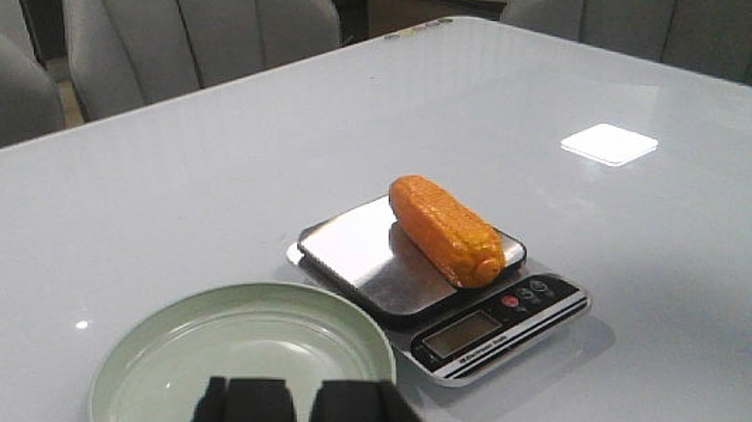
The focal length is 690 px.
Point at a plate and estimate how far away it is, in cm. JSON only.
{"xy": [299, 334], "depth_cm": 50.7}
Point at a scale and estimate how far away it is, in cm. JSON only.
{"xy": [459, 334], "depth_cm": 47.1}
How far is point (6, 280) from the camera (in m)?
0.612
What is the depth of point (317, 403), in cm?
11.0
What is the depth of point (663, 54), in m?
1.130
